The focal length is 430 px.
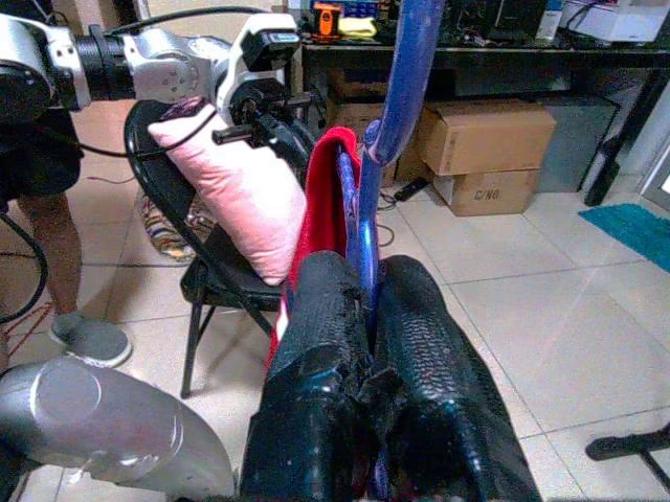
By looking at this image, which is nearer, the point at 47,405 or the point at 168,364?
the point at 47,405

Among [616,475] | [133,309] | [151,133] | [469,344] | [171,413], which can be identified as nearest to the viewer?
[469,344]

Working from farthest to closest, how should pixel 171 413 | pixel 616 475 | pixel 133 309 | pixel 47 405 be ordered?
pixel 133 309 > pixel 616 475 > pixel 171 413 > pixel 47 405

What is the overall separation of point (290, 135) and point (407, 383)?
31.6cm

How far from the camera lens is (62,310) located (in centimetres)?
109.5

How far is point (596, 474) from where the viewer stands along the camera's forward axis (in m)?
0.913

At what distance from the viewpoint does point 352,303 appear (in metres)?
0.073

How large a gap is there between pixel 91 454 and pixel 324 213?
352 mm

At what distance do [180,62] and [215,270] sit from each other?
0.477 meters

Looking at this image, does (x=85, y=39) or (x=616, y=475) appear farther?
(x=616, y=475)

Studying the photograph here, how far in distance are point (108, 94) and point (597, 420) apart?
1185 mm

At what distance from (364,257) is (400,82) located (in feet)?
0.119

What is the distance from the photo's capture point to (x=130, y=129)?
70.1 cm

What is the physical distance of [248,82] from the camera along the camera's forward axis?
14.01 inches

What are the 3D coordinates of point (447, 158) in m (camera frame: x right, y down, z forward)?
(0.424, -0.317, 1.527)

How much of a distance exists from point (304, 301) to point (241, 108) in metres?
0.321

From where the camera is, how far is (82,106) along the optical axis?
1.172ft

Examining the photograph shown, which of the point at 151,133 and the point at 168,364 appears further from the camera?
the point at 168,364

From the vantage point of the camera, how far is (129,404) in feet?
1.290

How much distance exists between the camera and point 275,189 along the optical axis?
835 millimetres

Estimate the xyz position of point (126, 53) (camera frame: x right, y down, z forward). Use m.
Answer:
(-0.171, -0.161, 0.354)

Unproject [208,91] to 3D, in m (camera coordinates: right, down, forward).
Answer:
(-0.113, -0.143, 0.391)

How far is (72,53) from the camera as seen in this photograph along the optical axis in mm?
337
